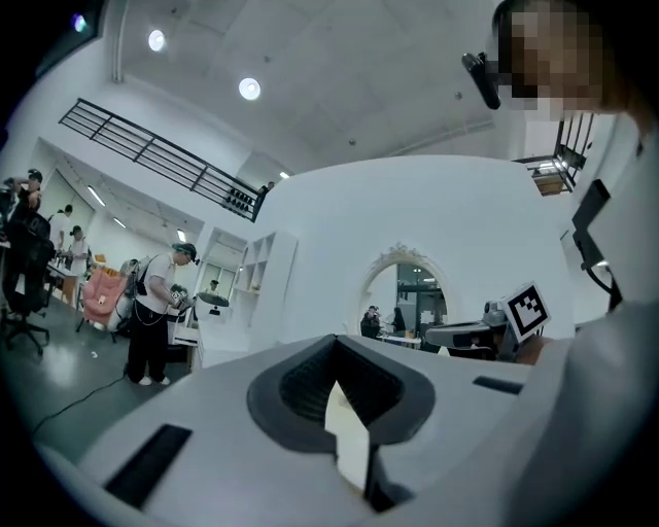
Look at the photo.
Input: Figure out whether the surface at (452, 317) or the surface at (328, 129) is nearer the camera.
Output: The surface at (452, 317)
Input: Let me check the distance from the surface at (452, 317) to the surface at (328, 129).
Output: 5.3 meters
Input: Are the camera and the surface at (202, 242) separated by more than 1.2 meters? (yes/no)
Output: Yes
Input: Order the surface at (245, 236) and the surface at (469, 326) by distance to the camera: which is closest?
Output: The surface at (469, 326)
